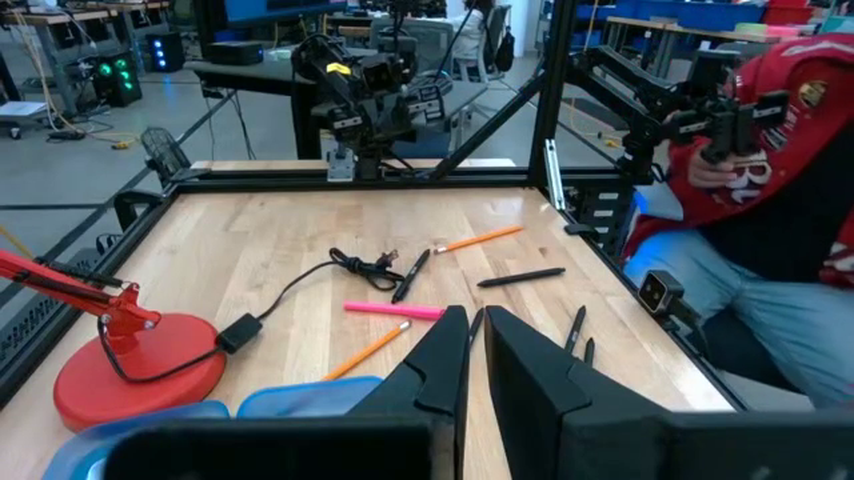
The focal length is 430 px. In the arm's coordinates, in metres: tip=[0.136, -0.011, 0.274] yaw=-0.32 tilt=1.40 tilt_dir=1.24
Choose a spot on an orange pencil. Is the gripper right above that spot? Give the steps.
Orange pencil: pixel (344, 367)
Where the gripper would land: below the picture
Offset right in the picture: about -0.085 m
Offset up in the picture: about 0.263 m
Picture right, in the arm's axes = (cos(yaw), sin(yaw)) = (cos(-0.32), sin(-0.32)) = (0.949, -0.315)
Picture up, in the arm's axes = (-sin(yaw), cos(yaw)) = (0.315, 0.949)
Move = offset right * picture right + offset up * picture up = -0.085 * (0.949, -0.315) + 0.263 * (0.315, 0.949) = (0.002, 0.276) m
New position = tip + move = (0.136, -0.011) + (0.002, 0.276) = (0.138, 0.265) m
Distance to move = sqrt(0.002^2 + 0.276^2) = 0.276 m
Lined up (within 0.02 m)? 0.276 >= 0.02, so no
